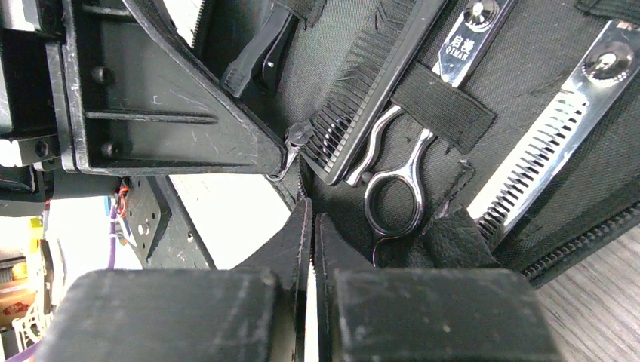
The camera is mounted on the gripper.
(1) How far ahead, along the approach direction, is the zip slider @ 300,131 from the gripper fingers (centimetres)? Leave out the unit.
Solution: 3.5
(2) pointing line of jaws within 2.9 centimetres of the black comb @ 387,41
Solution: No
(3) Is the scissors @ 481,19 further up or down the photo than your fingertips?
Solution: Up
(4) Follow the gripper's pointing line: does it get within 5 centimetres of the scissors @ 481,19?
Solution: No
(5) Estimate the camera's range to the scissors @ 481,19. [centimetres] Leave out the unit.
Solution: 10.9
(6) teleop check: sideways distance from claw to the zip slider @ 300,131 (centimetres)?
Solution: left: 0.7
